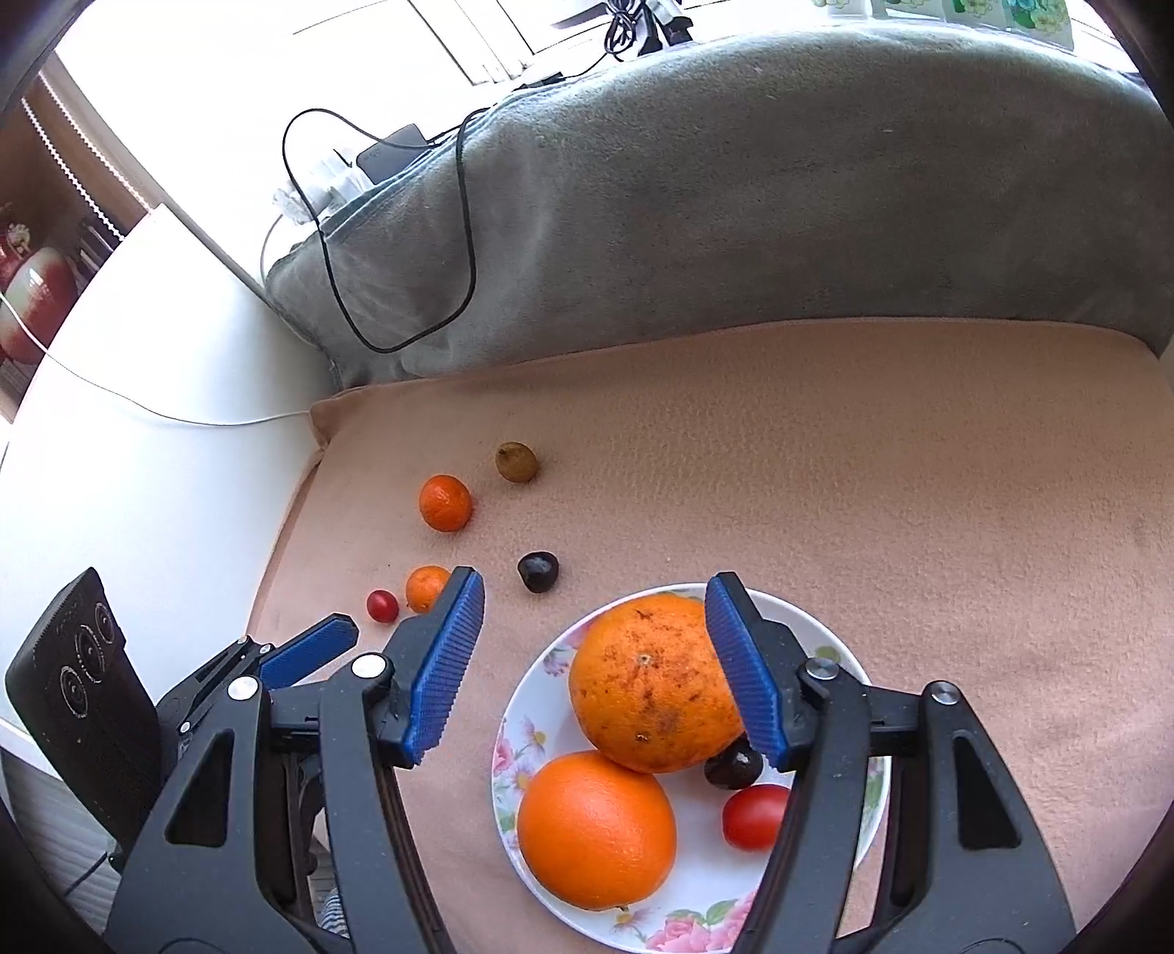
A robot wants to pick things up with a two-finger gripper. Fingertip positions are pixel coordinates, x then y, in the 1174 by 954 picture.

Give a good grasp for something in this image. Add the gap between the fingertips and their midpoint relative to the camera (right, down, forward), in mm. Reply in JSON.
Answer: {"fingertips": [[375, 633], [393, 580]], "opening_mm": 45, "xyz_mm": [-159, 111, 311]}

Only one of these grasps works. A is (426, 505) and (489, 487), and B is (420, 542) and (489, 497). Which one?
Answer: A

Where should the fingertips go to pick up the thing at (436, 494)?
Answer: [[431, 543], [475, 475]]

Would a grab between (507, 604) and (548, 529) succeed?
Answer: No

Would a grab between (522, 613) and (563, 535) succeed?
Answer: Yes

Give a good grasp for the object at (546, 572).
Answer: [[522, 606], [562, 541]]

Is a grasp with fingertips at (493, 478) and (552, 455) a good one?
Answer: Yes

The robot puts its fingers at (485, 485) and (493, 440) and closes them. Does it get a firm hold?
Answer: No

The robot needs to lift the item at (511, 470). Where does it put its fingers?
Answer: [[499, 492], [544, 443]]

